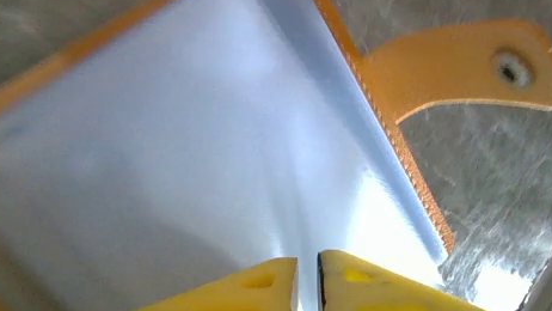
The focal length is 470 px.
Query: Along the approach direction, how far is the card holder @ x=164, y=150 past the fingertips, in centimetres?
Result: 1.2 centimetres
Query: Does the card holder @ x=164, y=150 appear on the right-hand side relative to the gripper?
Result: no
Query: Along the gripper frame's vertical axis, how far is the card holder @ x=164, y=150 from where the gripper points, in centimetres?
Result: up: 2.2 centimetres
